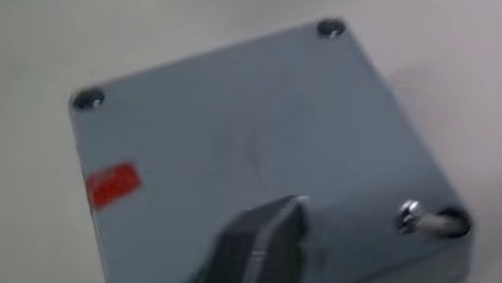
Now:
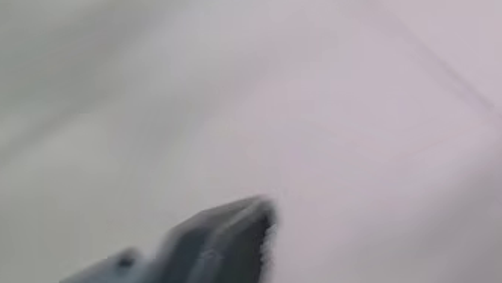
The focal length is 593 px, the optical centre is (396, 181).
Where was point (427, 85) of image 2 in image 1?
out of view
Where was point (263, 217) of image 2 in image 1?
on the gripper
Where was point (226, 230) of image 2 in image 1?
on the gripper
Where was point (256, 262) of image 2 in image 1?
on the gripper
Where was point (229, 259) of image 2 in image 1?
on the gripper
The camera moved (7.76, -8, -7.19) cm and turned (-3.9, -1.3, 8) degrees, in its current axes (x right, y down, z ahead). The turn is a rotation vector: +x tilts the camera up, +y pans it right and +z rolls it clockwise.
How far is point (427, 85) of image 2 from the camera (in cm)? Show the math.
Same point in image 1: out of view, so can't triangulate
Estimated depth ≈ 33.0 cm
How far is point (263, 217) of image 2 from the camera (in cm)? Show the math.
Same point in image 1: it moves with the camera, so can't triangulate
Estimated depth ≈ 9.8 cm
